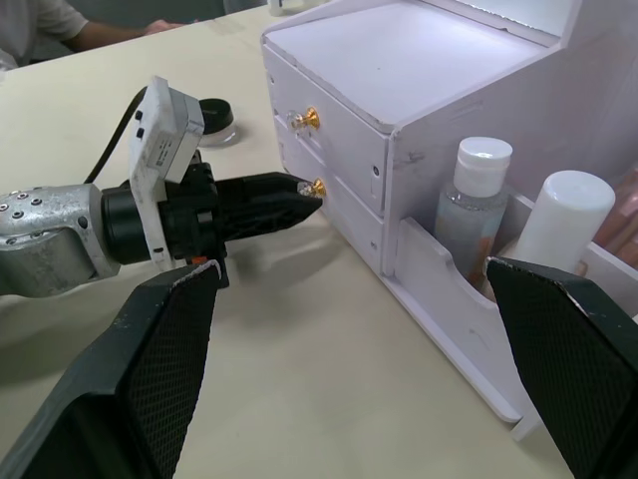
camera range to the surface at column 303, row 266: 278 mm
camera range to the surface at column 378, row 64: 222 mm
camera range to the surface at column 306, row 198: 262 mm
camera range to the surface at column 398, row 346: 232 mm
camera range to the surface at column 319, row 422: 203 mm
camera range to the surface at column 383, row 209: 212 mm
